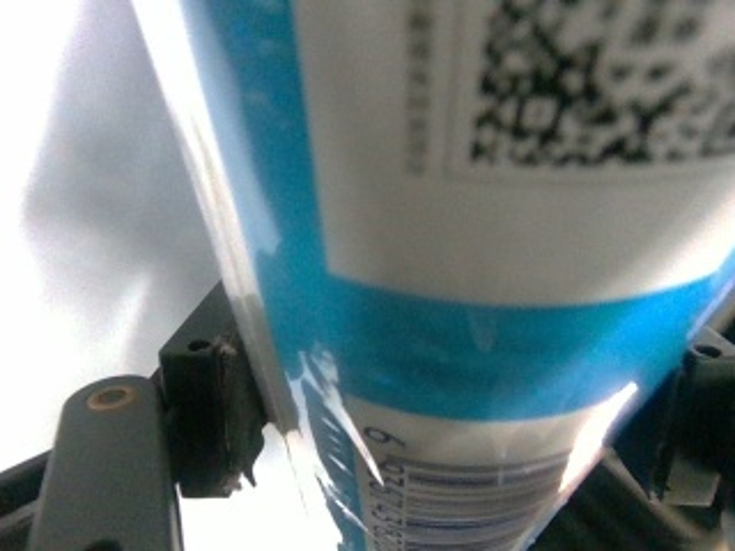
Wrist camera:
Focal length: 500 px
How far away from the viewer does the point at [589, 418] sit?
The camera is 62mm from the point at [589, 418].
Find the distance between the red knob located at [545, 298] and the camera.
There isn't a red knob in this view.
